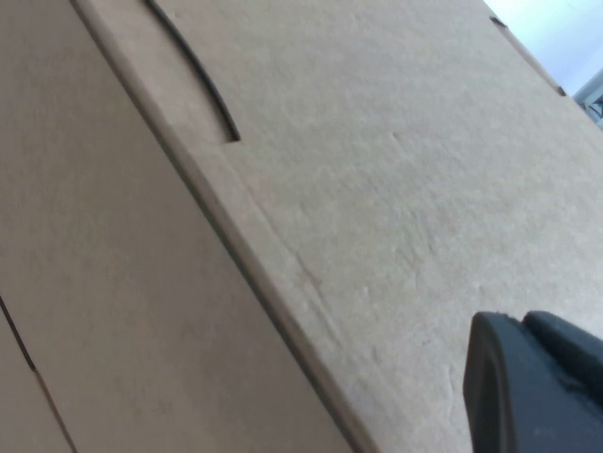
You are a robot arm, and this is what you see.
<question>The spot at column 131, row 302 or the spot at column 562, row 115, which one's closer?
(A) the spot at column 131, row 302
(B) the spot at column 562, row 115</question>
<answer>(A) the spot at column 131, row 302</answer>
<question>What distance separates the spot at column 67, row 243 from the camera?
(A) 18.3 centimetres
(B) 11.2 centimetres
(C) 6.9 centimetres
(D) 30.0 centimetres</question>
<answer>(A) 18.3 centimetres</answer>
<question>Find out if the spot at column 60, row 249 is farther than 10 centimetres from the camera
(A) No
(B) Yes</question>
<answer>(B) Yes</answer>
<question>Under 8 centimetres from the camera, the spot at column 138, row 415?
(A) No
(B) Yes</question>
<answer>(A) No</answer>
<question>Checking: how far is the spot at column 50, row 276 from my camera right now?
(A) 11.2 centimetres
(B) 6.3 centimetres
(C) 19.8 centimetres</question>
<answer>(C) 19.8 centimetres</answer>
